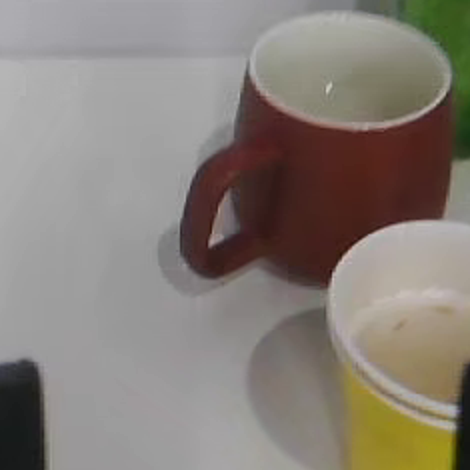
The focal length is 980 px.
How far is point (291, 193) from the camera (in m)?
0.372
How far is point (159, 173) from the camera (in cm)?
45.7
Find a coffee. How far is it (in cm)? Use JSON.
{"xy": [417, 337], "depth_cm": 31.4}
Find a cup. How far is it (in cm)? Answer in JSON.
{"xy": [337, 157], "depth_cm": 35.6}
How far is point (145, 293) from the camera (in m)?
0.398
